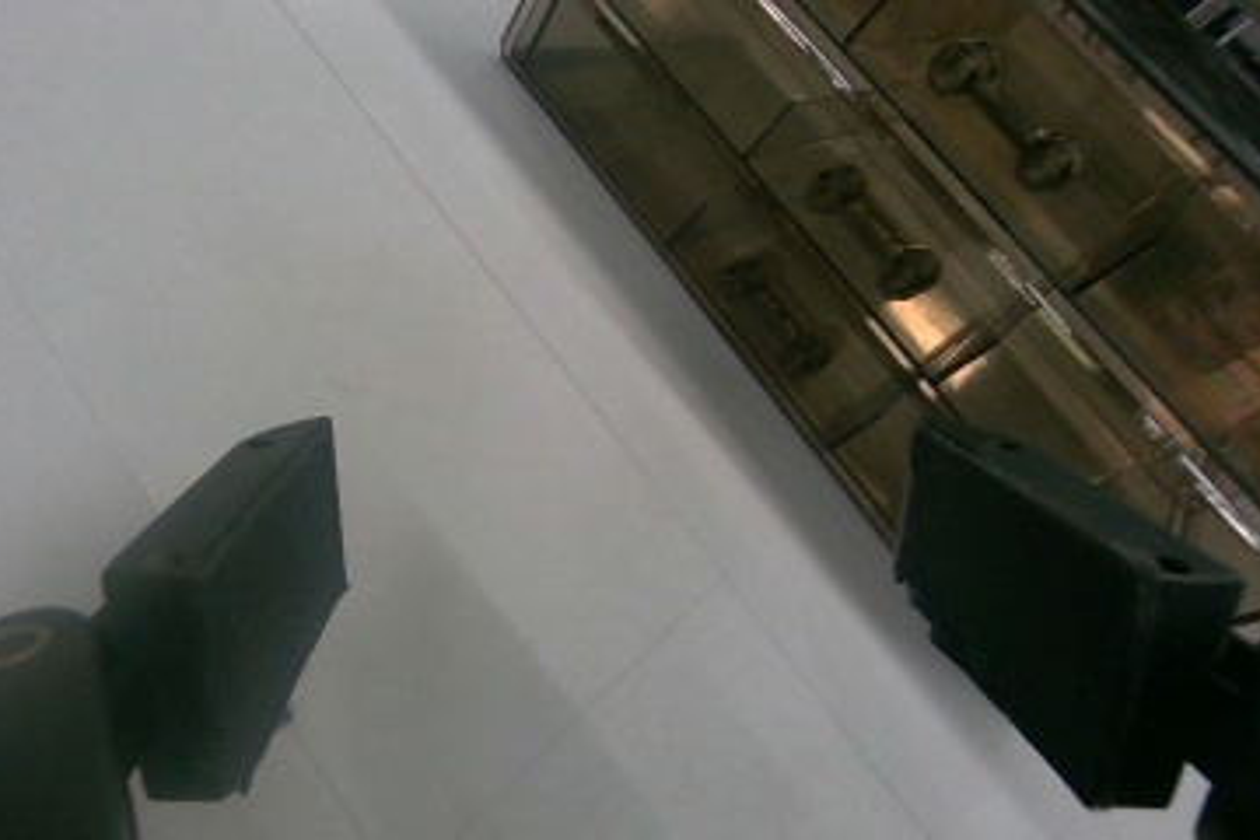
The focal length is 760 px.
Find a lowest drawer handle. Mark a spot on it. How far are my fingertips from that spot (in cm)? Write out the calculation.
Where the fingertips would meet: pixel (611, 463), depth ≈ 11.2 cm
Lowest drawer handle: pixel (967, 61), depth ≈ 14.5 cm
Ahead = object depth - fingertip depth = 14.5 - 11.2 = 3.3 cm
Right of the fingertips ≈ 7.1 cm
Down from the fingertips ≈ -7.5 cm
Straight-line distance = √(ahead² + right² + down²) = √(3.3² + 7.1² + (-7.5)²) = 10.8 cm
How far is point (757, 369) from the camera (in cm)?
20.8
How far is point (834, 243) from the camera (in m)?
0.180
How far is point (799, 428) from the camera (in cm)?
20.5
